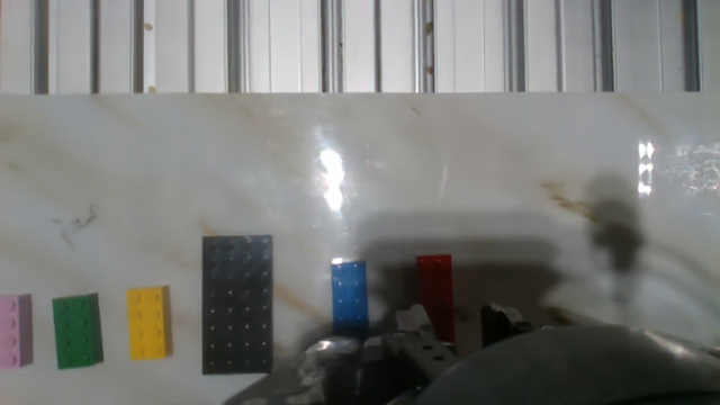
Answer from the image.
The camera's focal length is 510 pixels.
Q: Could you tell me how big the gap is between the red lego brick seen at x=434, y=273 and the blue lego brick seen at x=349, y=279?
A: ~2.4 centimetres
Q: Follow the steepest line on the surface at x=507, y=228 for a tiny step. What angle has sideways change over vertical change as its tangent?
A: ~90 deg
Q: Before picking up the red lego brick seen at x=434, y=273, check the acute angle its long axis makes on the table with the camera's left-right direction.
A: ~86 deg
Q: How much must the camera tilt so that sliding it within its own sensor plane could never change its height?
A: ~4 deg
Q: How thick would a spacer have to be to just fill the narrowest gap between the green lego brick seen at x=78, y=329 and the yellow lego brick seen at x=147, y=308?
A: ~1.4 centimetres
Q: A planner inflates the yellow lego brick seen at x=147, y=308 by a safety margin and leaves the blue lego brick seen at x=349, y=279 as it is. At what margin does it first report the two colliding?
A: ~7.4 centimetres
